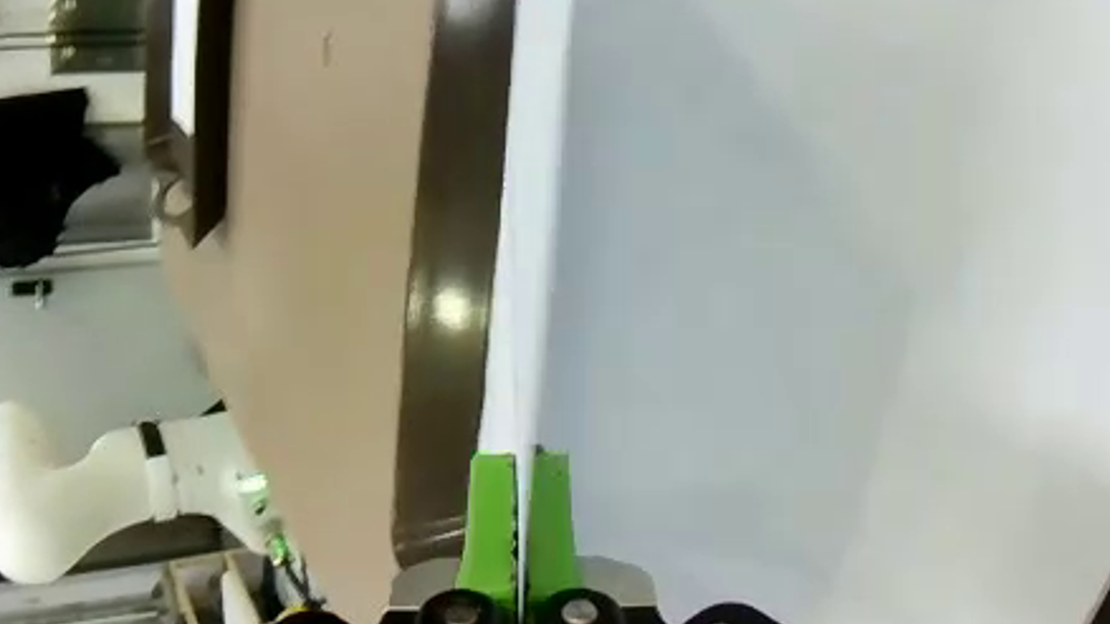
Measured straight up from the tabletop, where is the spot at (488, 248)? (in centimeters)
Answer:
0.0
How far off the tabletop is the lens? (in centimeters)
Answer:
15.8
